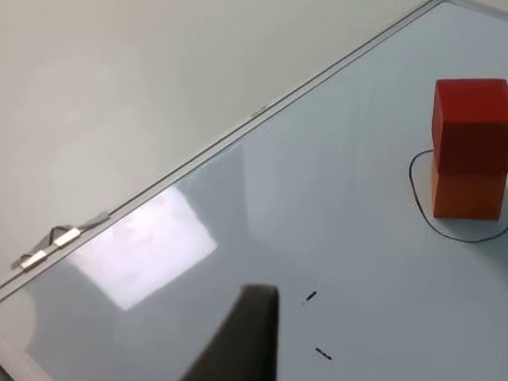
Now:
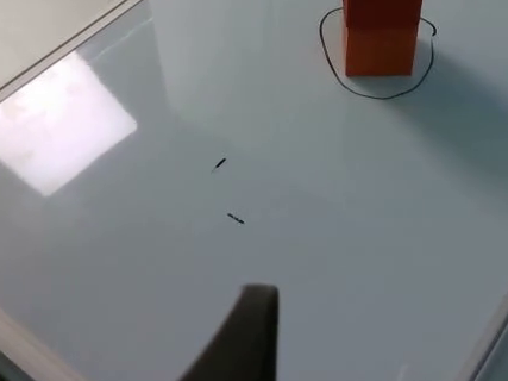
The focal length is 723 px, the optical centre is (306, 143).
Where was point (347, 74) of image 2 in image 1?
[435, 215]
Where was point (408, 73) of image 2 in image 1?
[496, 218]
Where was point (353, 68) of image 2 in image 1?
[442, 210]
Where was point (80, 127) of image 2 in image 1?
[181, 252]
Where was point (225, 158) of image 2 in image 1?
[315, 292]
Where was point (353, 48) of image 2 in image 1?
[443, 192]
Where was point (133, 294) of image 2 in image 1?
out of view
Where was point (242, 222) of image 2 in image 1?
[330, 358]
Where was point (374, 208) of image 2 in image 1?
[460, 354]
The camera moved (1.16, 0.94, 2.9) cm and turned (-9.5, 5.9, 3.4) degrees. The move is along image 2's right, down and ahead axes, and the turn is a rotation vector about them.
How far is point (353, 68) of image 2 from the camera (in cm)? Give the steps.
In image 1: (442, 210)
Lens distortion: small
With the camera's turn undone = (442, 210) rotated by (9.5, -5.9, -3.4) degrees = (366, 84)
Parallax in y = 84 − 68 = 16 px
Pixels from centre = 84 − 143 = -59 px
Depth = (focal length × move down − pixels from centre × move ahead) / parallax = (723 × 0.94 − (-59) × 2.9) / 16 = (679.62 − (-171.1)) / 16 = 850.72 / 16 = 53.2 cm
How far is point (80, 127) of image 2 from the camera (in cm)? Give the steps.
In image 1: (181, 252)
Lens distortion: small
With the camera's turn undone = (181, 252) rotated by (9.5, -5.9, -3.4) degrees = (108, 142)
Parallax in x = 108 − 80 = 28 px
Pixels from centre = 108 − 306 = -198 px
Depth = (focal length × move right − pixels from centre × move ahead) / parallax = (723 × 1.16 − (-198) × 2.9) / 28 = (838.68 − (-574.2)) / 28 = 1412.88 / 28 = 50.5 cm
